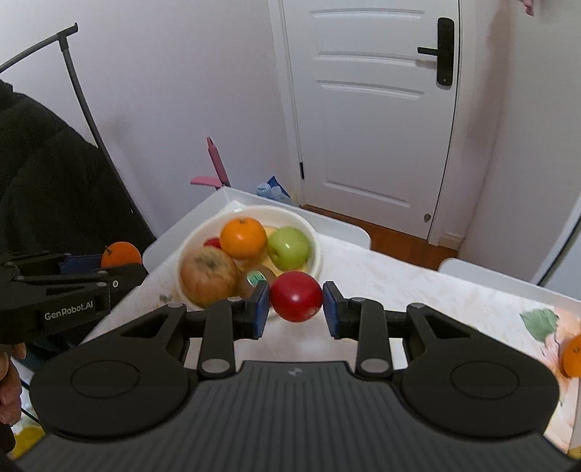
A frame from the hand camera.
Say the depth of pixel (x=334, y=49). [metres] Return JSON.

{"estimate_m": 0.973}

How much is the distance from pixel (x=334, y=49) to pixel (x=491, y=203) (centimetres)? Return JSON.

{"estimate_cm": 87.4}

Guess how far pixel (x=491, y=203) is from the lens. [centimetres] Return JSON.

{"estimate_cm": 75.7}

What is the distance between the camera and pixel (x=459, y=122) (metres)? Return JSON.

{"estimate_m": 0.876}

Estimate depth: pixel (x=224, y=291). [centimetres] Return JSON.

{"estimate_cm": 29.2}

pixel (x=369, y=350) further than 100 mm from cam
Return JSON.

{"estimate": false}

